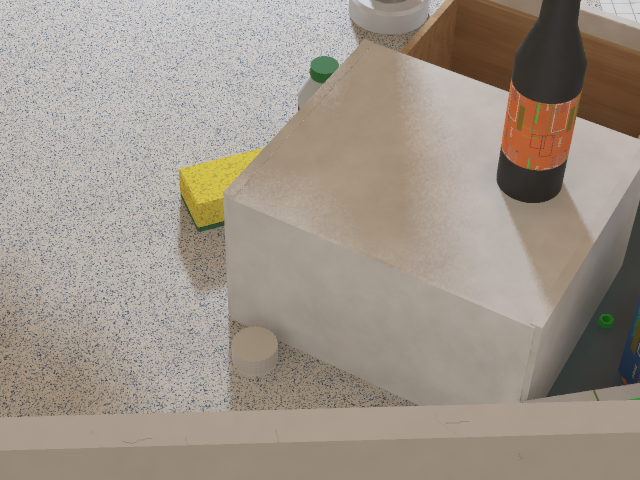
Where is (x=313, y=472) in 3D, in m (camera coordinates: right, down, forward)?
(-0.003, 0.117, 0.669)

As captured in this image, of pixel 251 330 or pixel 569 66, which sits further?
pixel 251 330

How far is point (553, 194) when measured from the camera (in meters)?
1.189

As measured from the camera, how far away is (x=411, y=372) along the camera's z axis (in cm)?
120.7

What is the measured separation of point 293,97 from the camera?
154.4cm

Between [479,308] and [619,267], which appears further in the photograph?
[619,267]

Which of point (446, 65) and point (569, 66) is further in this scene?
point (446, 65)

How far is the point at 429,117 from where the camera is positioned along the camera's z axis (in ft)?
4.158

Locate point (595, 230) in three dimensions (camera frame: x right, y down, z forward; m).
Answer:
(0.242, -0.008, 1.164)

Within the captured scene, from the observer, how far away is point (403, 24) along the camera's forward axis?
5.308ft

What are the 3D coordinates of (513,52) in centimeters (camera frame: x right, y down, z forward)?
(21.7, -21.0, 148.8)

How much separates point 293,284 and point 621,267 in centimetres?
36.5

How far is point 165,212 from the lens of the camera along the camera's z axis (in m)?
1.407

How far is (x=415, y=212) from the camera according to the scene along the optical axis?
3.859ft

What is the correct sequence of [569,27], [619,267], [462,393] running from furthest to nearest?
[619,267]
[462,393]
[569,27]

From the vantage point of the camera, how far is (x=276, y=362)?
1.264 metres

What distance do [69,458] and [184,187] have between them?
2.487 feet

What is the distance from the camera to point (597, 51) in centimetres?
142.9

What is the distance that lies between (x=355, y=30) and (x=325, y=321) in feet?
1.742

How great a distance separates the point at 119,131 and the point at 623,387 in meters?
0.646

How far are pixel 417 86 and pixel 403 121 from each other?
5.5cm

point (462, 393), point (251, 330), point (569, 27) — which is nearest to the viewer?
point (569, 27)

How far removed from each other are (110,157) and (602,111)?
1.799 feet
